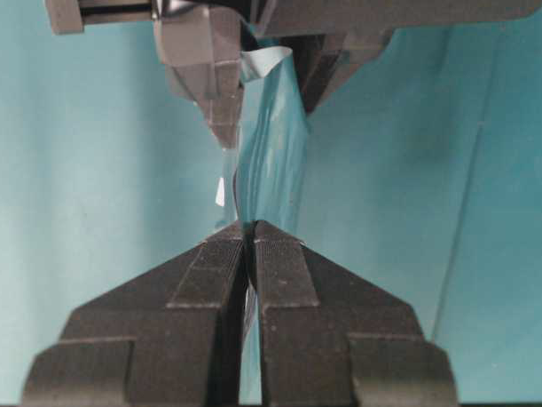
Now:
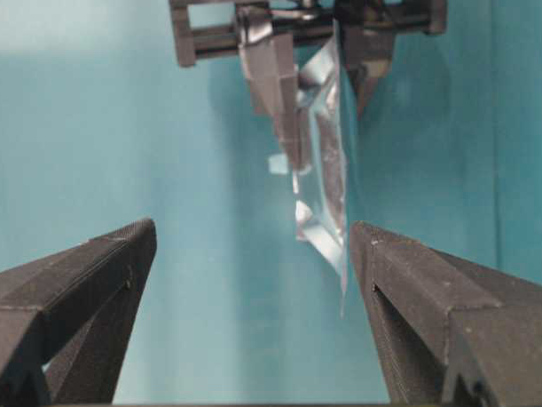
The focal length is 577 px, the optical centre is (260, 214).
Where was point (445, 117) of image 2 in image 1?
[437, 53]
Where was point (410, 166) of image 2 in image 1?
[380, 111]
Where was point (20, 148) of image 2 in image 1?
out of view
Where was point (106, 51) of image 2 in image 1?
out of view
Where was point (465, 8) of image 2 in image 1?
out of view
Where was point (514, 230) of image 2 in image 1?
[484, 193]
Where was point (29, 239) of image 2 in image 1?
out of view
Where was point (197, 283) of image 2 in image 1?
[100, 231]
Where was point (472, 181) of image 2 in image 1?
[451, 135]
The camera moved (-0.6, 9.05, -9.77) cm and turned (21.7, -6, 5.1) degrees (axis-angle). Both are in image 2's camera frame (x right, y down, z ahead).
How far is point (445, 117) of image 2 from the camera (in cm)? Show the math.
In image 1: (437, 53)
Lens distortion: small
Without the rotation = (437, 53) rotated by (-21.7, 6, -5.1) degrees = (493, 256)
Parallax in y = 256 - 117 = 139 px
Pixels from centre = 256 - 214 = 42 px
Depth = (focal length × move down - pixels from centre × move ahead) / parallax = (577 × 9.05 - 42 × (-9.77)) / 139 = (5221.85 - (-410.34)) / 139 = 5632.19 / 139 = 40.5 cm
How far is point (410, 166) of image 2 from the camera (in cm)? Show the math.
In image 1: (380, 111)
Lens distortion: small
Without the rotation = (380, 111) rotated by (-21.7, 6, -5.1) degrees = (445, 319)
Parallax in y = 319 - 166 = 153 px
Pixels from centre = 319 - 214 = 105 px
Depth = (focal length × move down - pixels from centre × move ahead) / parallax = (577 × 9.05 - 105 × (-9.77)) / 153 = (5221.85 - (-1025.85)) / 153 = 6247.7 / 153 = 40.8 cm
